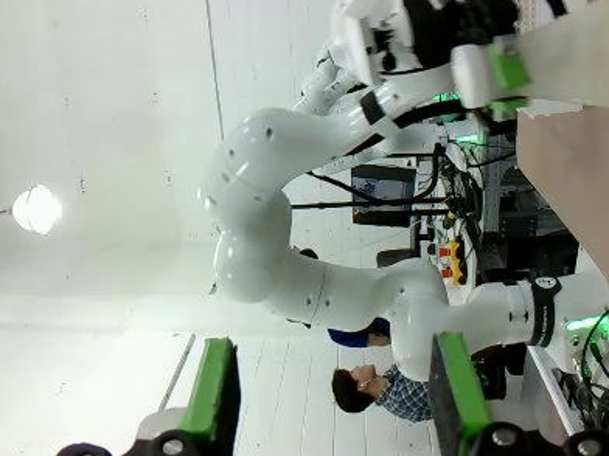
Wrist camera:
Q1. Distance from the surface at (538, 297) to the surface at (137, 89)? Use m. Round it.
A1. 4.0 meters.

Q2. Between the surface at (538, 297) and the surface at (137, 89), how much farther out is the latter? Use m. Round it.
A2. 3.4 meters.

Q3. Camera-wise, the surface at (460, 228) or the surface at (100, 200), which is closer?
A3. The surface at (460, 228).

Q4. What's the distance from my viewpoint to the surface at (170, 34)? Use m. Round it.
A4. 4.1 meters.

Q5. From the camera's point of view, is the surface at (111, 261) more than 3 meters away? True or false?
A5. True.

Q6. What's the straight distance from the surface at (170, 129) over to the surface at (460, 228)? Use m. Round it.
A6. 2.9 meters.

